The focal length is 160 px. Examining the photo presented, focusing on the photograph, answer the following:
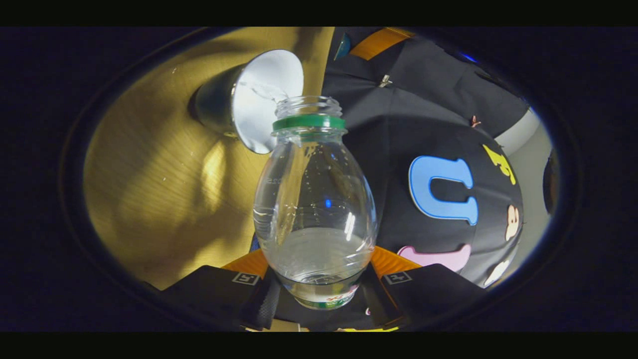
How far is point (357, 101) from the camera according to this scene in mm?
424

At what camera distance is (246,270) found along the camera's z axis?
0.249 ft

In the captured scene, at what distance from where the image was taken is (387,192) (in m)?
0.437

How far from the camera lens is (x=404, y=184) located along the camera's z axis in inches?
16.38

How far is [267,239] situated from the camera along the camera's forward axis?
7.2 cm

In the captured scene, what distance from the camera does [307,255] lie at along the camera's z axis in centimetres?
6.9

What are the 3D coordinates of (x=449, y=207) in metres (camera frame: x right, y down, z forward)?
(0.405, 0.086, 0.369)

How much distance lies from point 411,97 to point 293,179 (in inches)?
20.36

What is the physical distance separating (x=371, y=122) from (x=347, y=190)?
1.406ft

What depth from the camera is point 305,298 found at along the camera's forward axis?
8.1 centimetres

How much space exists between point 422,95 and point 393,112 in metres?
0.139

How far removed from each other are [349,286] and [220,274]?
78 mm

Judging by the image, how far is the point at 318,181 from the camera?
6.8 cm

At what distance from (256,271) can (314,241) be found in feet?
0.156

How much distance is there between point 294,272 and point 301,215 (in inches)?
1.55

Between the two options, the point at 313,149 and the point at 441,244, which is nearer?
the point at 313,149

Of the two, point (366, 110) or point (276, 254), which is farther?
point (366, 110)

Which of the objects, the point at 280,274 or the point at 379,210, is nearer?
the point at 280,274

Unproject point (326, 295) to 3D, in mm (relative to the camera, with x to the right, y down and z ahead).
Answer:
(4, 81, 77)

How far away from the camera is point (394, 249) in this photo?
1.214ft

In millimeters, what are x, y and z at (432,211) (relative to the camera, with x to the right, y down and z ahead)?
(342, 97, 388)
